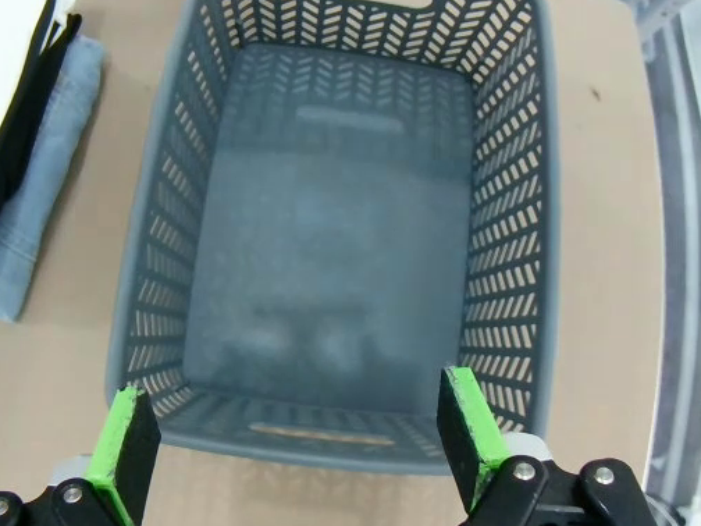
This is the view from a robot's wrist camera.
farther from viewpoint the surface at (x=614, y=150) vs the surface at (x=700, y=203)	surface at (x=700, y=203)
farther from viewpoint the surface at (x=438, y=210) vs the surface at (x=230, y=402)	surface at (x=438, y=210)
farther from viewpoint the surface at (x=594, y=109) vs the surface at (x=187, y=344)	surface at (x=594, y=109)
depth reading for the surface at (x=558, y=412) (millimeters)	374
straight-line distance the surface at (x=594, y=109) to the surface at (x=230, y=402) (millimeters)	402
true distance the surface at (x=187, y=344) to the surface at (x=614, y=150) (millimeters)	402
